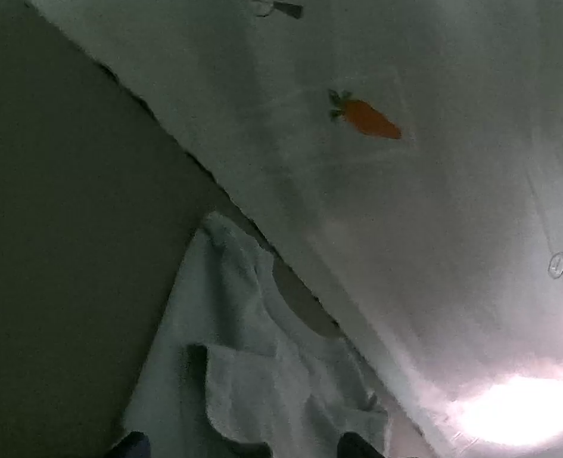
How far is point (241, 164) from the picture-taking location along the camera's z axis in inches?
16.29

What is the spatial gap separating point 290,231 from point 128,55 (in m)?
0.229

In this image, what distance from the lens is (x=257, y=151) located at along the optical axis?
40.6cm

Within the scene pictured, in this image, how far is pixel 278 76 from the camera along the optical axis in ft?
1.191

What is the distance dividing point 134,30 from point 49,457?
13.03 inches

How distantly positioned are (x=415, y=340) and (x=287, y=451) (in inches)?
9.85

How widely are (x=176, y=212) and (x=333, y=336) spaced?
0.745 ft

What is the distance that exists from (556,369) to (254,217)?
16.69 inches

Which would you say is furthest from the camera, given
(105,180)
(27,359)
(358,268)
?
(358,268)

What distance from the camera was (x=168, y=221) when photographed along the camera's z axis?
34.0cm

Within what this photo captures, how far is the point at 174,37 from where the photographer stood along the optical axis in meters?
0.347

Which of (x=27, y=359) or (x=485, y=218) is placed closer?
(x=27, y=359)

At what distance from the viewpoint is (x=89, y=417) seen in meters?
0.200

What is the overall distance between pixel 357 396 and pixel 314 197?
20.9cm

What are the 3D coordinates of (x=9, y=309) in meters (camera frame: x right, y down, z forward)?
(-0.138, 0.035, 0.193)

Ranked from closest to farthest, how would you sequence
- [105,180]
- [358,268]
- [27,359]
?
[27,359] → [105,180] → [358,268]

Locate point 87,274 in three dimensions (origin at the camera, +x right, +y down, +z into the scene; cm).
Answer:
(-11.6, 2.4, 24.9)

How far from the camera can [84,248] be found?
25.7cm

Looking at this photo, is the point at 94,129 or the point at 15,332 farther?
the point at 94,129

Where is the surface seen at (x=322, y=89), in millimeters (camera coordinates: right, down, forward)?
(36, -120, 364)

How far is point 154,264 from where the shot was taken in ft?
0.994

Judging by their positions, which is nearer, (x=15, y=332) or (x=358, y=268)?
(x=15, y=332)

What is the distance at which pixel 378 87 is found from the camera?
353 mm
